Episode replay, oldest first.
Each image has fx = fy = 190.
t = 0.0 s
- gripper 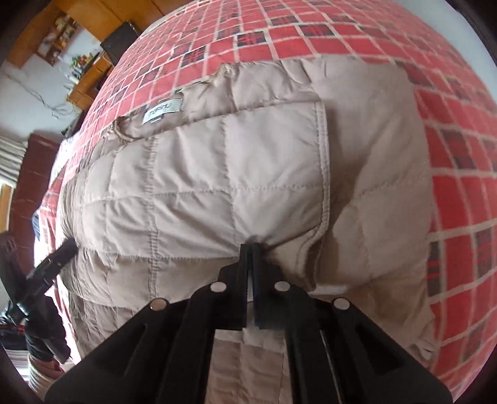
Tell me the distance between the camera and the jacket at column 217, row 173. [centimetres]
Approx. 11.8 cm.
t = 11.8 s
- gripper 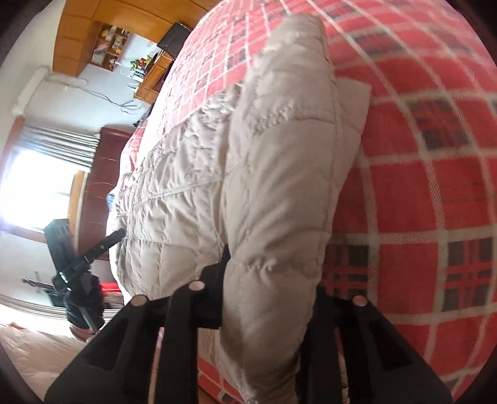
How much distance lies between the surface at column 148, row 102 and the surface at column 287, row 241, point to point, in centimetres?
Approx. 345.4 cm.
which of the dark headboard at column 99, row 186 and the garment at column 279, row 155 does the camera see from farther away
The dark headboard.
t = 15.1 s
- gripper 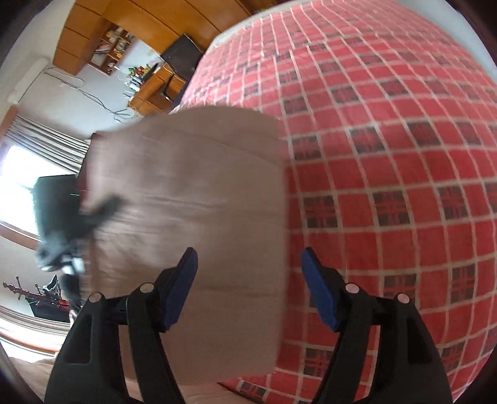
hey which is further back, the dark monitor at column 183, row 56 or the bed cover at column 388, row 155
The dark monitor.
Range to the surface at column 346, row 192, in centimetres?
Approx. 21.7 cm.
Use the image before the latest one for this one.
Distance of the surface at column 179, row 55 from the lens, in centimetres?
Approx. 61.0 cm.
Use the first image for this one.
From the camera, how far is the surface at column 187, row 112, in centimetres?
Approx. 17.6 cm.
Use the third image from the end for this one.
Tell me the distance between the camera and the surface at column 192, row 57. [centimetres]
Approx. 22.3 cm.
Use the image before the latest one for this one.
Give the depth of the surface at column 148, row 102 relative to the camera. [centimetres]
Approx. 254.5 cm.
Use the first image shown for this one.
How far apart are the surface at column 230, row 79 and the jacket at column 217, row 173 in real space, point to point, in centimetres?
Approx. 11.2 cm.
